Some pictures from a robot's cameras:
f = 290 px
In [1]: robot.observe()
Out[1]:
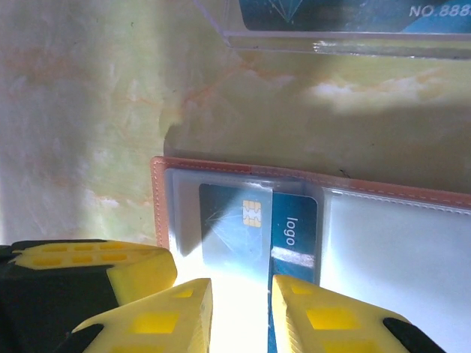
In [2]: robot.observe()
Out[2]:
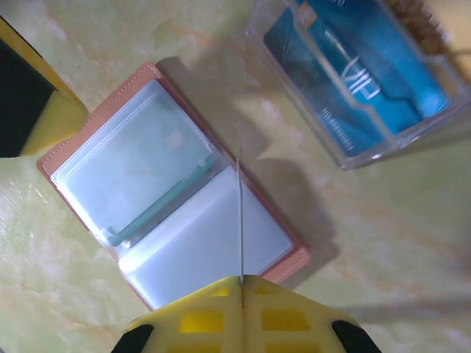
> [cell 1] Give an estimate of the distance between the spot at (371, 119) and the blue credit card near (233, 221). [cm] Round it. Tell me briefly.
Around 7 cm.
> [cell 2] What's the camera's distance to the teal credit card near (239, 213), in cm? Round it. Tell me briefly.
The depth is 17 cm.
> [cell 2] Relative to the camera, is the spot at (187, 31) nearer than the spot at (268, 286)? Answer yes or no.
no
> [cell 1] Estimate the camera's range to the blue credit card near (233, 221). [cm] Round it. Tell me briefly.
I'd estimate 13 cm.
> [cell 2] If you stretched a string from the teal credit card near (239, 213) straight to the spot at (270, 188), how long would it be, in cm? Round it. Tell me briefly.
roughly 3 cm
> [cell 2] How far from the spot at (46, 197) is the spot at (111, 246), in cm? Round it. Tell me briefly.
They're about 6 cm apart.
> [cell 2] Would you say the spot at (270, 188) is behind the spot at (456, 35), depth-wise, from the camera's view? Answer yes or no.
yes
